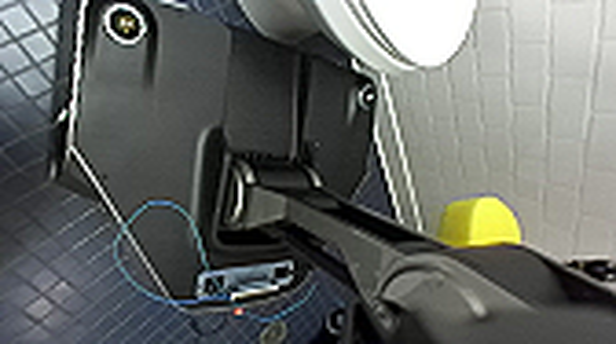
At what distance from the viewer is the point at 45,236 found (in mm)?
727

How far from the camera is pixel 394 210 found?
1.466 metres

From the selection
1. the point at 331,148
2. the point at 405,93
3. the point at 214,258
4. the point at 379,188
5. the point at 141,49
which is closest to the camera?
the point at 141,49

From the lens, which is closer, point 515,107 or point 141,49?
point 141,49

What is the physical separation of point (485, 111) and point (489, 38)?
200 millimetres

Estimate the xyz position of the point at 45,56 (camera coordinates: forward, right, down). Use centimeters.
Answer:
(65.5, -51.7, -25.1)

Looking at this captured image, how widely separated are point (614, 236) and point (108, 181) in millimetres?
1109

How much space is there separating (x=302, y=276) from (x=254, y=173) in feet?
1.019

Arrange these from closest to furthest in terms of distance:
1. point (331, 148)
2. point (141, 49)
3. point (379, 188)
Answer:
point (141, 49) → point (331, 148) → point (379, 188)

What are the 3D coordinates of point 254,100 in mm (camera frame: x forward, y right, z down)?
(667, -99, -164)

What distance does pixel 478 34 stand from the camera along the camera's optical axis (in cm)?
77.3

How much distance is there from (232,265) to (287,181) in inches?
8.06

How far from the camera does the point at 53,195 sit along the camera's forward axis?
2.359 ft

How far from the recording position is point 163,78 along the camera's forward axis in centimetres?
52.6

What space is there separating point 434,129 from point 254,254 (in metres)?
0.729

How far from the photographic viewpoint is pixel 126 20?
1.558 ft

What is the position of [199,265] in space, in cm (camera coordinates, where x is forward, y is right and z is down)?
(60.3, -19.0, 15.5)

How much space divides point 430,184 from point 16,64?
4.091 ft

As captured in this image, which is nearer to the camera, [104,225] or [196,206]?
[196,206]

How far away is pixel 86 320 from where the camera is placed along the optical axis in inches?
32.30

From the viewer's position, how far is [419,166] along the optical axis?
1.235 m

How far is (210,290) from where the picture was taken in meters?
0.624
